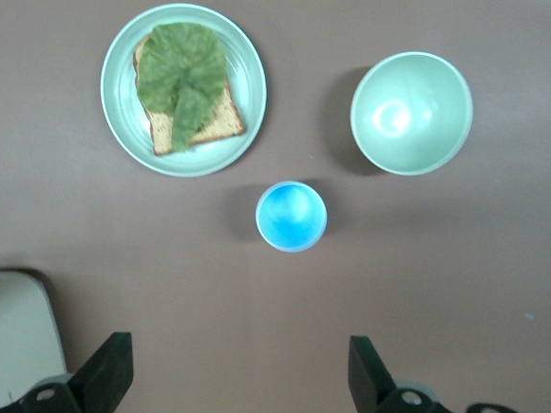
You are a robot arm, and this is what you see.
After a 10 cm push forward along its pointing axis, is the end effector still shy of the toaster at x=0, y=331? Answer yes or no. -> Yes
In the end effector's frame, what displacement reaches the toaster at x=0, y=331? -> Go 28.4 cm left, 8.7 cm down and 23.5 cm forward.
